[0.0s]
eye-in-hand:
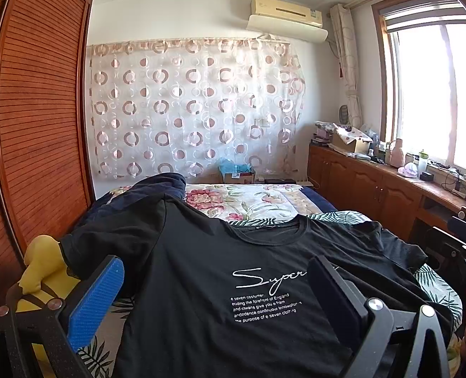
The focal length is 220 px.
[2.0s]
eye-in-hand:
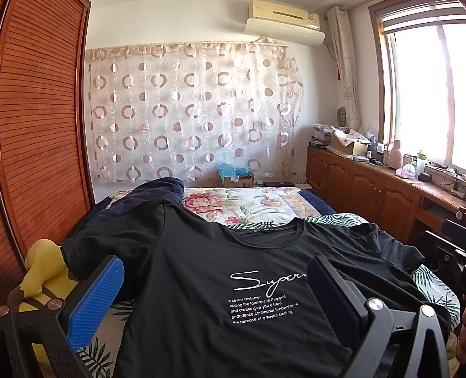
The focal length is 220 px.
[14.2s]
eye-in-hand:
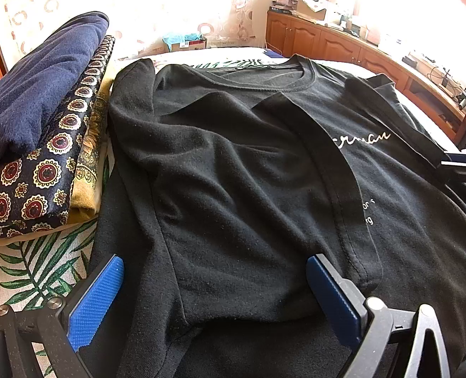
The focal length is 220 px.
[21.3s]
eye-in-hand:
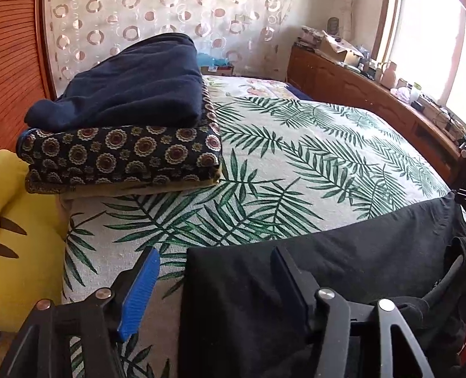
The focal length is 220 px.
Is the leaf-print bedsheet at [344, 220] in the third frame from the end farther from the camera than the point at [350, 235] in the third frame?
Yep.

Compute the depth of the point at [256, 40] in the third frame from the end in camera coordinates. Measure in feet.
6.4 ft.

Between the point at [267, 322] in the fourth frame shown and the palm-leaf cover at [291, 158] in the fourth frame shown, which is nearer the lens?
The point at [267, 322] in the fourth frame shown.

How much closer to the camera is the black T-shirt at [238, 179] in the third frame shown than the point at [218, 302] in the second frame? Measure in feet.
0.5 ft.

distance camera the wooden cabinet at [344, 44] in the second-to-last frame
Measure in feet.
3.8 ft.

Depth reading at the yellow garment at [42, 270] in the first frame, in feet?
1.1 ft.

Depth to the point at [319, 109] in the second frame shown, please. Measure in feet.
7.4 ft.

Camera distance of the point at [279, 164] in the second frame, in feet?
7.7 ft.

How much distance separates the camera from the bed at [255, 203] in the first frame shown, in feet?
4.4 ft.

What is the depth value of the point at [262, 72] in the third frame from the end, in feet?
6.7 ft.

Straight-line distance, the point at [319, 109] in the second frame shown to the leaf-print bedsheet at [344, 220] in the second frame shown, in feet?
6.8 ft.

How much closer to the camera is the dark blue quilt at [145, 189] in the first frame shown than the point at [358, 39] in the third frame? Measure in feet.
2.0 ft.

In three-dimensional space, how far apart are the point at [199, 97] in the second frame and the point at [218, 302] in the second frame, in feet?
6.8 ft.

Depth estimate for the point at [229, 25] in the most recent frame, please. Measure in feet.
5.3 ft.

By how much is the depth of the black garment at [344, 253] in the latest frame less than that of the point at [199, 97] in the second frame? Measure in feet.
6.1 ft.

